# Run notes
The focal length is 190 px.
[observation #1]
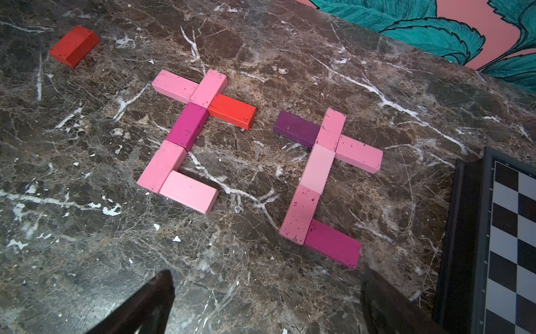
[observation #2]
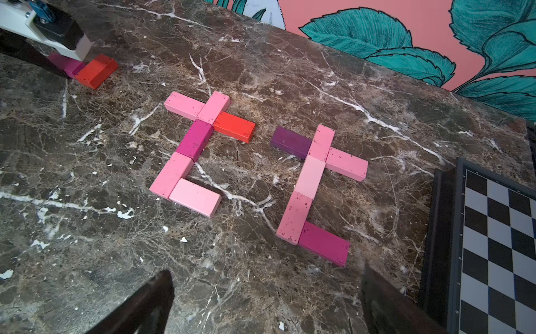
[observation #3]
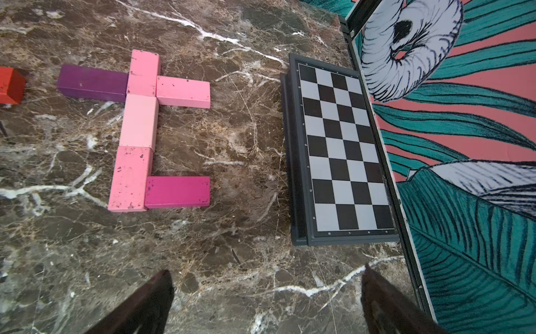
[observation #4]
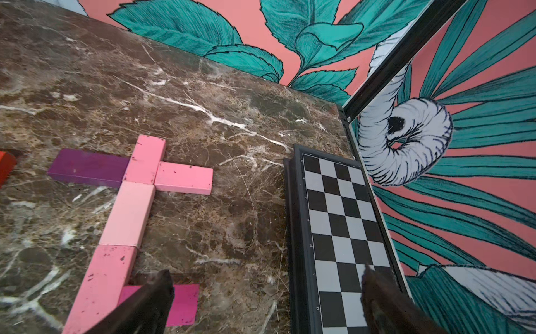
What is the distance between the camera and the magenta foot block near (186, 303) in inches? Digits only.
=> 6.5
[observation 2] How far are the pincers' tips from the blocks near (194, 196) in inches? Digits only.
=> 7.1
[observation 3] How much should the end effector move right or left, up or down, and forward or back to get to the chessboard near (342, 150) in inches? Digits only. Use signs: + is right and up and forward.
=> +3.9, +0.0, +6.9
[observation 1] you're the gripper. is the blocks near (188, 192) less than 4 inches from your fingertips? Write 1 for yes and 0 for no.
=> 0
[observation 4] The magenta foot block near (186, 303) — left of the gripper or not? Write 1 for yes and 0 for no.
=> 1
